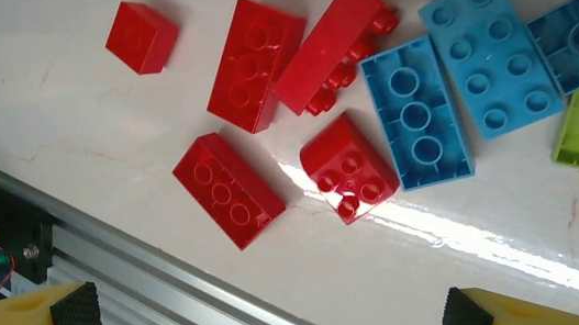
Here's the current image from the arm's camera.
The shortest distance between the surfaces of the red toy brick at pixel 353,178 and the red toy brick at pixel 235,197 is 2.9cm.
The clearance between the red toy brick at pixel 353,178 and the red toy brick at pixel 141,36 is 10.0cm.
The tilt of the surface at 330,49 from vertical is 88°.
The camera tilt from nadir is 28°.
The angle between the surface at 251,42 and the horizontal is 2°.
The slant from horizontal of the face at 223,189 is 2°.
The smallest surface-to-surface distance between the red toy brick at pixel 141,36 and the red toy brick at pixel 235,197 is 4.9cm.
